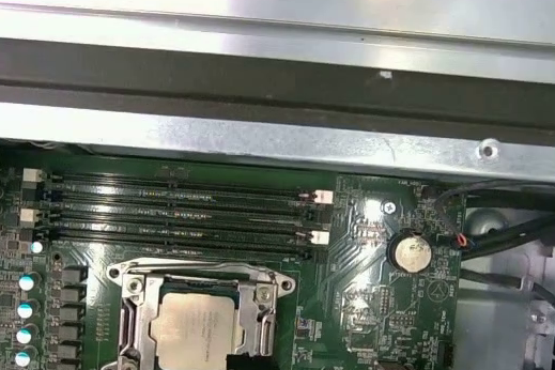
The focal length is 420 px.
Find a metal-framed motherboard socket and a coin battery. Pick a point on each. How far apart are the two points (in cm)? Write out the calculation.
Metal-framed motherboard socket: at (132, 319), depth ~ 23.2 cm
Coin battery: at (409, 252), depth ~ 23.2 cm
Gap in the image plane ~ 15.7 cm
Depth gap = 23.2 - 23.2 = 0.0 cm
Straight-line distance = sqrt(gap in the image plane**2 + depth gap**2) = sqrt(15.7**2 + 0.0**2) = 15.7 cm
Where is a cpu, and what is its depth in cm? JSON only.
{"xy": [196, 328], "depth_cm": 22.9}
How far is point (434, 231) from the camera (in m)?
0.238
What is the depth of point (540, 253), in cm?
25.7
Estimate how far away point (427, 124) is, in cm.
8.3
